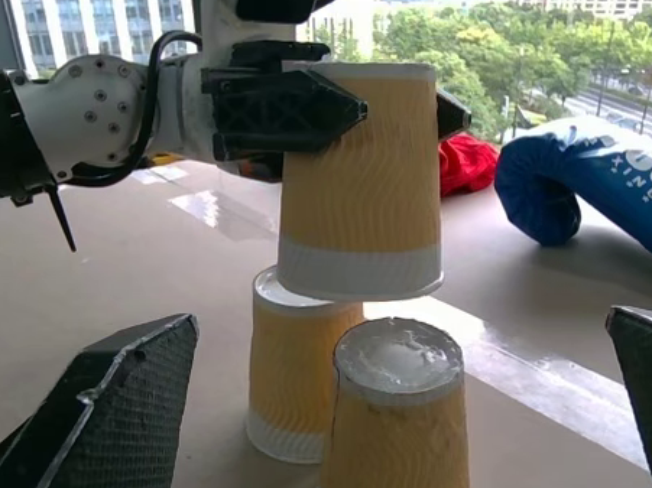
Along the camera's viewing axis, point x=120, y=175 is 12.1 in out.
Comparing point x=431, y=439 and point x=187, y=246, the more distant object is point x=187, y=246.
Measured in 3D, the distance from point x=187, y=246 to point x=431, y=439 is 15.0 in.
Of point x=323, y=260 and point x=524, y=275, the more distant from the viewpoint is point x=524, y=275.
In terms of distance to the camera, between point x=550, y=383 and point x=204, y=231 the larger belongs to point x=204, y=231.
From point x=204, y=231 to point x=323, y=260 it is 14.3 in.
